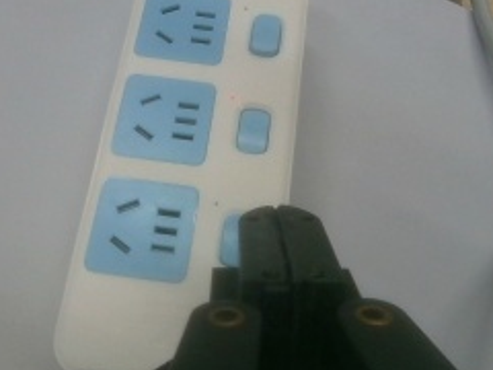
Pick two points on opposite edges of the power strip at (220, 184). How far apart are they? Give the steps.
Physical size ≈ 6.9 cm
Edges: (98, 155), (286, 201)
Size in the image = √((286 − 98)² + (201 − 155)²) = 194 px
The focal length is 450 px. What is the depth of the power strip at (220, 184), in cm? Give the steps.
Depth = focal length × physical size ÷ size in the image = 450 × 6.9 ÷ 194 = 16.0 cm
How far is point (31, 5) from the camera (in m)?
0.213
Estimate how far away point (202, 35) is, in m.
0.176
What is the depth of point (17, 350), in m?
0.167
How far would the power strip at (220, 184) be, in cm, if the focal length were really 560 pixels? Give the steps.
Depth = focal length × physical size ÷ size in the image = 560 × 6.9 ÷ 194 = 19.9 cm
